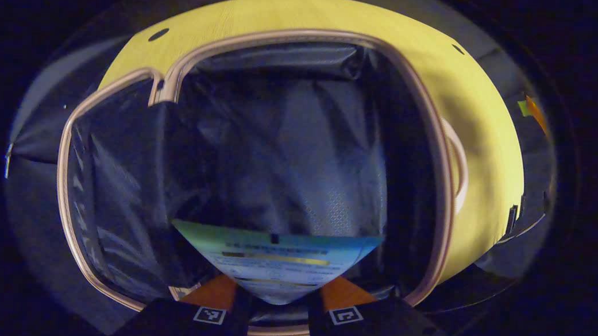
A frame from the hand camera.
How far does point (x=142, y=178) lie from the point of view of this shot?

About 10.5cm.

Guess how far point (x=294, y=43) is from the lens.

The camera is 14.9cm from point (x=294, y=43).

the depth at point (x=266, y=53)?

Its depth is about 15.7cm.

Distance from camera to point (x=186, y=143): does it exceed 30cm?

No

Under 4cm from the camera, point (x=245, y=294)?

No

